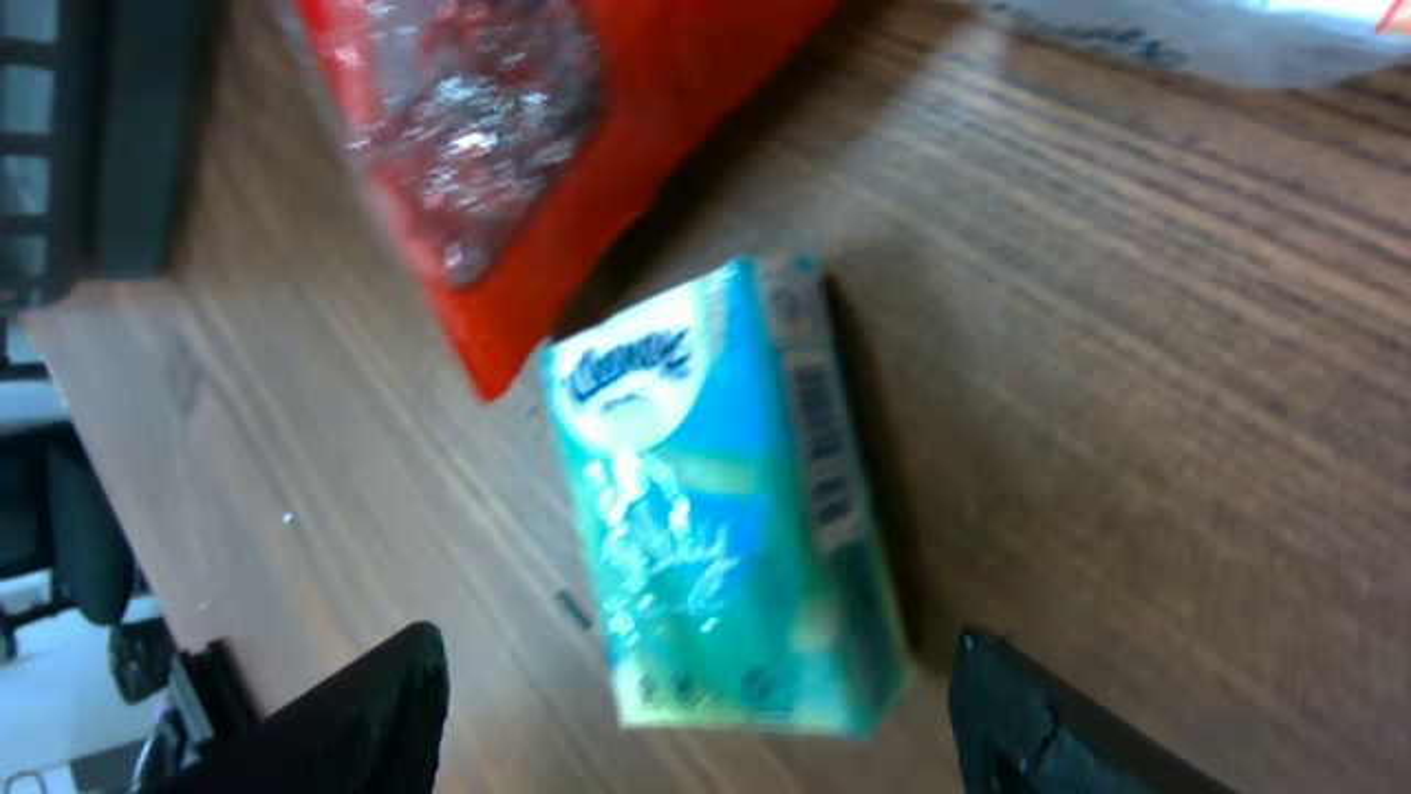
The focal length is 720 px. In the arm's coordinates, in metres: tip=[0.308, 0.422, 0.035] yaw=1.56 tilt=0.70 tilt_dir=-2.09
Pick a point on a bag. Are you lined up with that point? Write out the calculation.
Bag: pixel (525, 106)
Where the gripper would land if lowered straight down: (757, 621)
Gap right in the picture ≈ -0.038 m
Gap up in the picture ≈ 0.078 m
Picture right, in the arm's axes = (cos(yaw), sin(yaw)) = (cos(1.56), sin(1.56)) = (0.011, 1.000)
Picture up, in the arm's axes = (-sin(yaw), cos(yaw)) = (-1.000, 0.011)
Move = gap right · picture right + gap up · picture up = -0.038 · (0.011, 1.000) + 0.078 · (-1.000, 0.011) = (-0.078, -0.037) m
New position = tip + move = (0.308, 0.422) + (-0.078, -0.037) = (0.230, 0.385) m
Distance to move = √((-0.078)² + (-0.037)²) = 0.086 m
Lined up (within 0.02 m)? 0.086 ≥ 0.02, so no
